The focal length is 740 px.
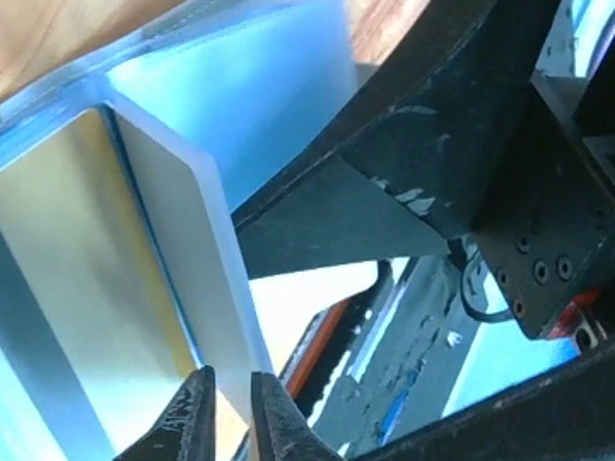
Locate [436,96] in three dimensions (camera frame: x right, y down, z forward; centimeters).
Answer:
(2.7, -2.9, 16.7)

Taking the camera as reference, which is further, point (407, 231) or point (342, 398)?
point (342, 398)

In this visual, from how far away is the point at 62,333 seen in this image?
0.162 meters

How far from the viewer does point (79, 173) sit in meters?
0.161

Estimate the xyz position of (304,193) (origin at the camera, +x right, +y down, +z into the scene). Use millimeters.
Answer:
(-1, -8, 175)

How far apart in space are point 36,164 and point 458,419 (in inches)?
3.85

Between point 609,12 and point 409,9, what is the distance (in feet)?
1.060

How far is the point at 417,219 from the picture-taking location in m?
0.197

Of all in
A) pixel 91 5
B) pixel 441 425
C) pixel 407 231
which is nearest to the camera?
pixel 441 425

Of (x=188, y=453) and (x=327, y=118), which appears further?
(x=327, y=118)

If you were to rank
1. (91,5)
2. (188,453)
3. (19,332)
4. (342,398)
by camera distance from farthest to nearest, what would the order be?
(342,398) → (91,5) → (19,332) → (188,453)

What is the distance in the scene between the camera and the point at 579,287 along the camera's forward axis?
6.80 inches

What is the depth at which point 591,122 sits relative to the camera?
0.173 metres

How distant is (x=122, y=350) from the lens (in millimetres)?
179

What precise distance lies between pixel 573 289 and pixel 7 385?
0.127 meters

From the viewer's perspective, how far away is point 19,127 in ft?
0.489

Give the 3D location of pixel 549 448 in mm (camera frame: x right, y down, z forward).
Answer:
(38, 34, 117)

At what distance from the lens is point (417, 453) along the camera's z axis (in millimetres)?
127

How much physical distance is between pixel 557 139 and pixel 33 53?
0.117 meters

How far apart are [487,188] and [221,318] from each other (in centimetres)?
8.0

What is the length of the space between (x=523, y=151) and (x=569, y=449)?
3.37 inches

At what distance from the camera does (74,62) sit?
16.8 cm

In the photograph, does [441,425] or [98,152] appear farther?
[98,152]
